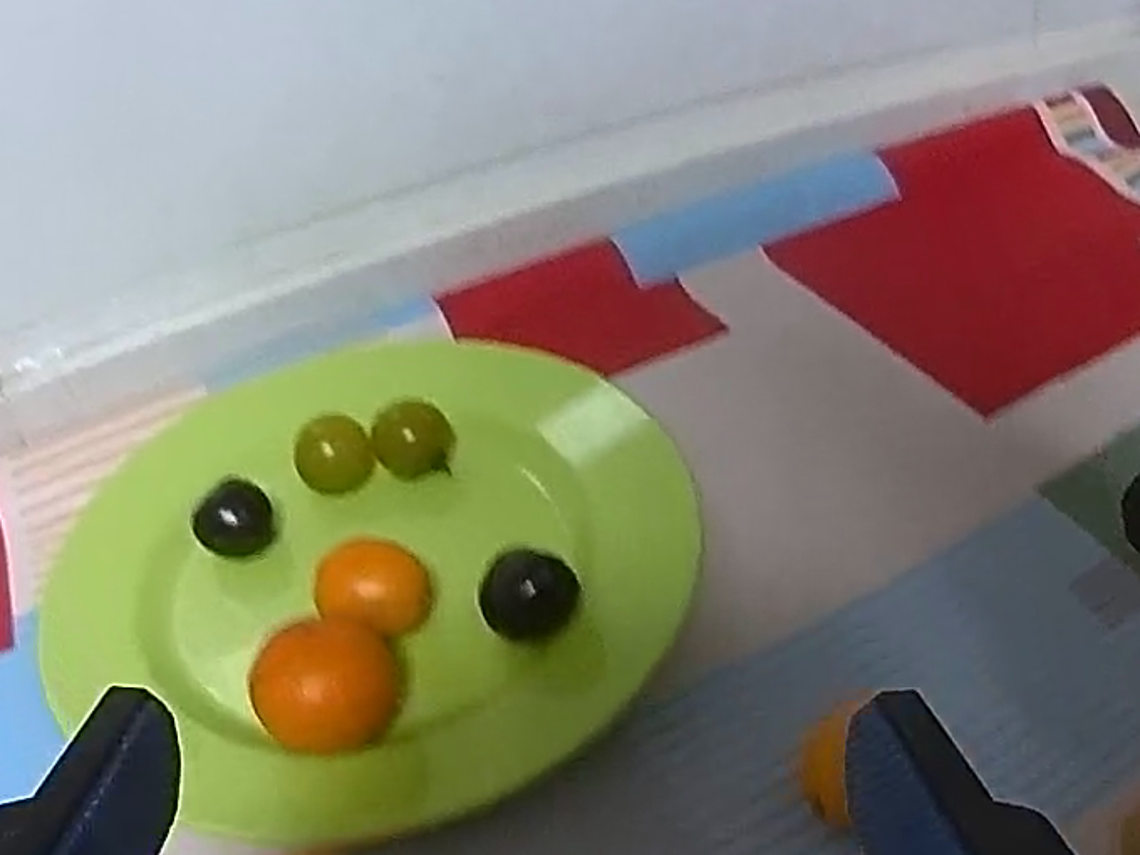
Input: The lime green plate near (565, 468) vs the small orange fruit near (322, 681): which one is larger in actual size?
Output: lime green plate
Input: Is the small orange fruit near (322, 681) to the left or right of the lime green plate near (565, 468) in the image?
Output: left
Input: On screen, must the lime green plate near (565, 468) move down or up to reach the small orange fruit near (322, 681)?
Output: down
